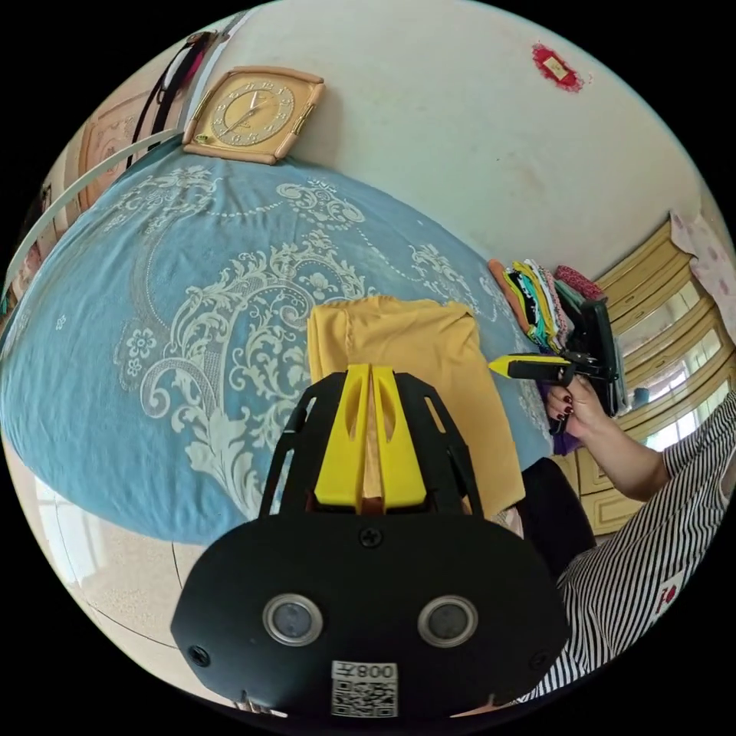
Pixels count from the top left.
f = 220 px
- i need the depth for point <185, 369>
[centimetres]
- Somewhere near 17.7cm.
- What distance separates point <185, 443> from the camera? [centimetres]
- That's 15.2cm.
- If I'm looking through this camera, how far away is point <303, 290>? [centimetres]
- Its depth is about 30.1cm.
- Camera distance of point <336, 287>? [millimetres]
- It's about 337mm away.
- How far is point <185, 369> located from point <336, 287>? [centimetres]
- Straight line: 25.2cm.
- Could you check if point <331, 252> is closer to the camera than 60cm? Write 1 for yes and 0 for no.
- 1
